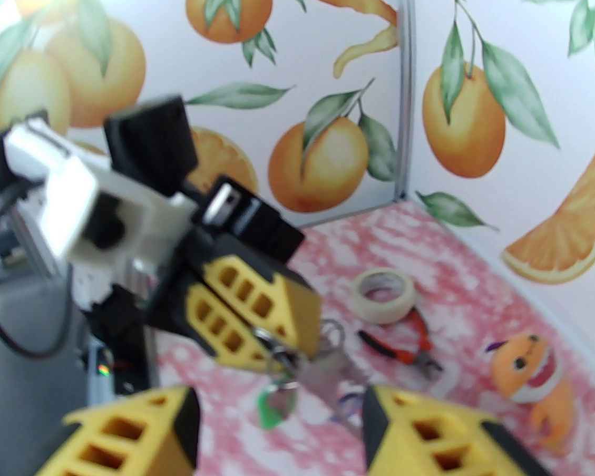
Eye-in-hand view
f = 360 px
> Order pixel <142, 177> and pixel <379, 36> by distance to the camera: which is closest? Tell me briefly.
Pixel <142, 177> is the nearer one.
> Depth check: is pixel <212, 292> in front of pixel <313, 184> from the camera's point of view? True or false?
True
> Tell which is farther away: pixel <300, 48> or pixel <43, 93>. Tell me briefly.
Pixel <300, 48> lies farther out.
